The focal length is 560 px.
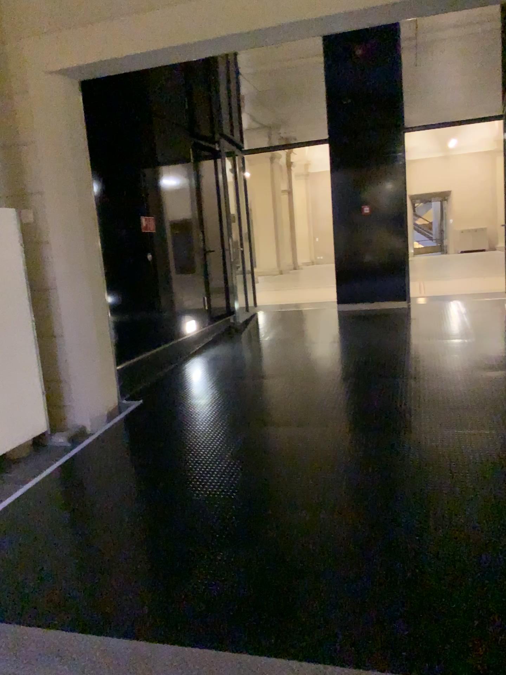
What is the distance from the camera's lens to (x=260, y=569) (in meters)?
2.49

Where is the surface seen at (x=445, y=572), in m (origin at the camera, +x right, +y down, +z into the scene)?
(0.82, 1.02, 2.37)

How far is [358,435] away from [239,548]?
1358 millimetres

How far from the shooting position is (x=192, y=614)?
2.27 m

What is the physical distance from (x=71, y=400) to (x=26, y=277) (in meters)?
1.10

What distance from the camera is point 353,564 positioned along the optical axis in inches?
98.6

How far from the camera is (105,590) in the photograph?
249cm

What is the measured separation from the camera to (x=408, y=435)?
3.67m

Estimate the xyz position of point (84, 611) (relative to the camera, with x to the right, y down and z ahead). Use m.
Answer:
(-0.71, 1.20, 2.38)

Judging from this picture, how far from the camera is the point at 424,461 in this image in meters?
3.34

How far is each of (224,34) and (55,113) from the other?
151 centimetres

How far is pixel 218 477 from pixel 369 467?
0.91m

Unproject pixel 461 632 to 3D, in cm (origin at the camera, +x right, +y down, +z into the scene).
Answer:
(75, 109, 202)

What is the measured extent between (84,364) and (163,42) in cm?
266

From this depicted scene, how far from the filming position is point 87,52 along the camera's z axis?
432 cm

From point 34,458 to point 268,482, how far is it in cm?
185

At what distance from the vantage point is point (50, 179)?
4.54 metres

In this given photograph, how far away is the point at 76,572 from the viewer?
2.64 metres
